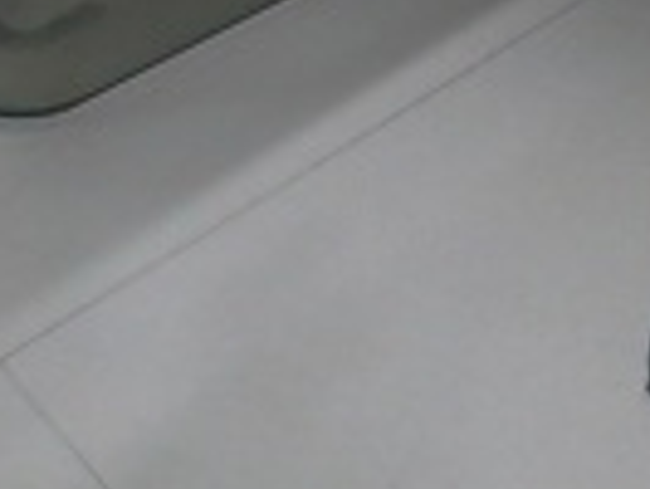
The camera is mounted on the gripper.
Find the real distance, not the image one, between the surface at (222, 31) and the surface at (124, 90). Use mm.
28 mm
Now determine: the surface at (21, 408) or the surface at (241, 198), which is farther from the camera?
the surface at (241, 198)
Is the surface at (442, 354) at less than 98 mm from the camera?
no
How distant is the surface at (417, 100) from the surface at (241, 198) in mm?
49 mm
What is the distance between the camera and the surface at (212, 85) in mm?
212 mm
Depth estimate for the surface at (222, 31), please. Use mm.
222 mm
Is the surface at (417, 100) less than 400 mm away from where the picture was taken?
yes
